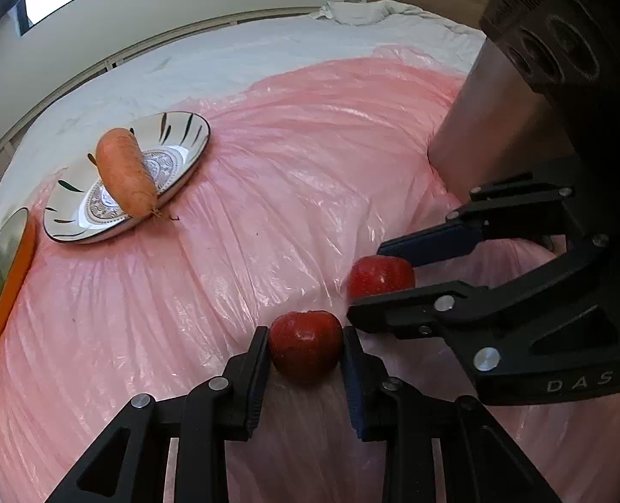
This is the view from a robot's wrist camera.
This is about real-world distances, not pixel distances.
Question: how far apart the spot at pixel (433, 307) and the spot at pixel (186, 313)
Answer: About 11.1 centimetres.

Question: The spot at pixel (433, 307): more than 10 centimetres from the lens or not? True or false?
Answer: False.

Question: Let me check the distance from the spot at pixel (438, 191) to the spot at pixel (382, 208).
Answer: About 6.0 centimetres.

